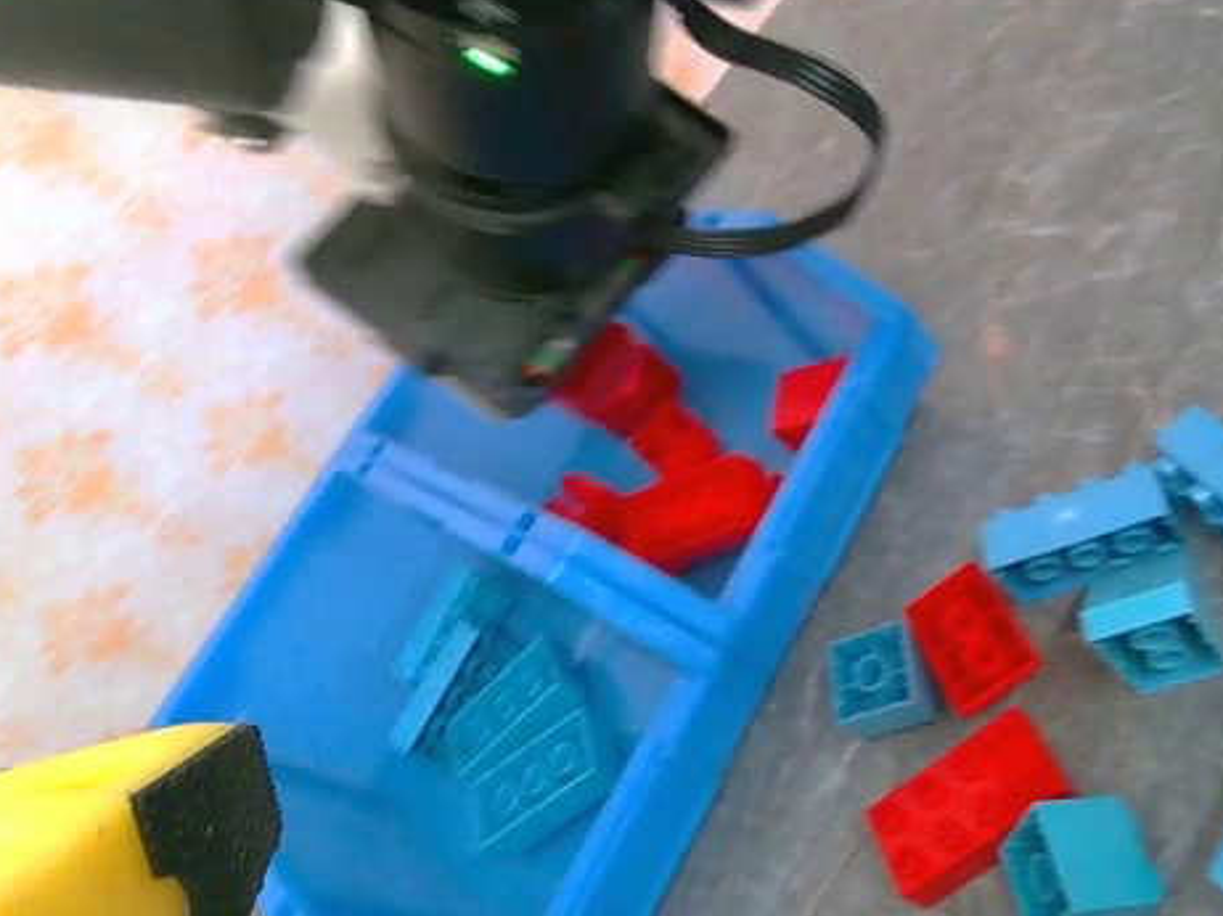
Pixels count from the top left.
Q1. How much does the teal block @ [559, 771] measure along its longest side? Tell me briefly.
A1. Maybe 7.1 centimeters.

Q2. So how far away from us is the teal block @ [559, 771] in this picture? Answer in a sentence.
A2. It's roughly 43.2 centimeters from the lens.

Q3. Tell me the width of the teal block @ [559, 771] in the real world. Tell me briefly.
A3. The teal block @ [559, 771]: about 3.7 centimeters.

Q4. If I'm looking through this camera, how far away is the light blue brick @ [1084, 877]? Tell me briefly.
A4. Roughly 29.2 centimeters.

